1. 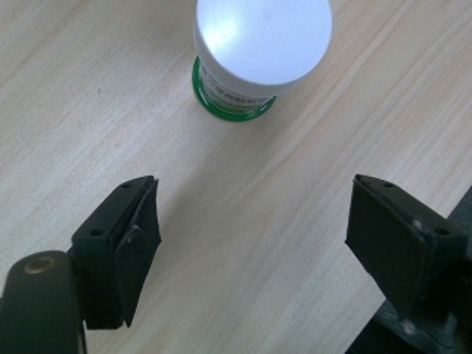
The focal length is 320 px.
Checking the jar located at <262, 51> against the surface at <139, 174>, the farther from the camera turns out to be the surface at <139, 174>.
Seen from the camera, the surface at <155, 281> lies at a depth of 0.134 m.
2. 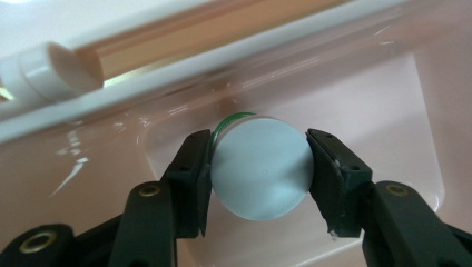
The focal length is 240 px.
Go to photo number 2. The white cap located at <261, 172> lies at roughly 0.091 m from the camera.
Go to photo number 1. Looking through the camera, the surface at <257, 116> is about 0.142 m away.
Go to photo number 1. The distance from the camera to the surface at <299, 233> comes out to 0.146 m.
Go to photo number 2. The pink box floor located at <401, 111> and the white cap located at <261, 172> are 0.145 m apart.
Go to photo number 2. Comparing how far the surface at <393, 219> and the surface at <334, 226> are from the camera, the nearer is the surface at <393, 219>.
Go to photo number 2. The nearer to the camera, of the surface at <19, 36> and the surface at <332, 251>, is the surface at <19, 36>.
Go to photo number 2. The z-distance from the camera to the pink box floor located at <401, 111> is 0.177 m.
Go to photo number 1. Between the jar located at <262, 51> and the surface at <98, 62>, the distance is 0.079 m.
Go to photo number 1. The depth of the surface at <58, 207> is 0.128 m.
